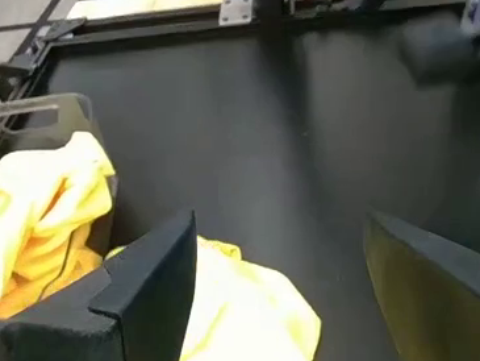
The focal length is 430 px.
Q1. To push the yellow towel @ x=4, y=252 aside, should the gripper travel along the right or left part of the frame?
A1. left

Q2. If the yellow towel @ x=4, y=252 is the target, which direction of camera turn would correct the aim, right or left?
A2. left

